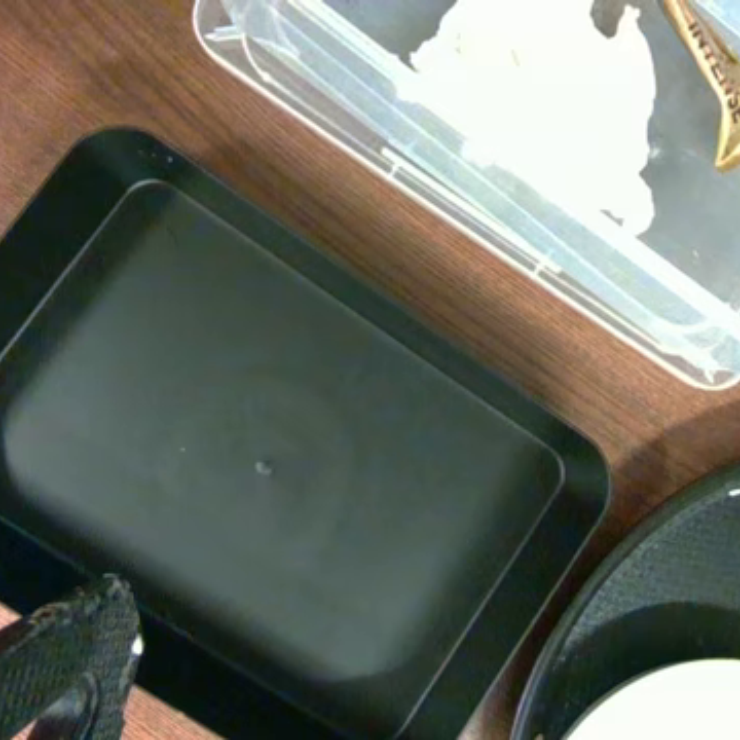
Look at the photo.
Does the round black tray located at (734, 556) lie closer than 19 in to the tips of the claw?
Yes

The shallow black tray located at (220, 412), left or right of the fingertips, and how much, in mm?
Estimate: 115 mm to the left.

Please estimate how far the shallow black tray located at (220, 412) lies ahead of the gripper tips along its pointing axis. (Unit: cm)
19.9 cm ahead.

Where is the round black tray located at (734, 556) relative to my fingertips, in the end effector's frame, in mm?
It's 138 mm to the right, 166 mm down and 198 mm forward.

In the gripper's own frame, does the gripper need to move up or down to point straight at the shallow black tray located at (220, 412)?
You'd move down.

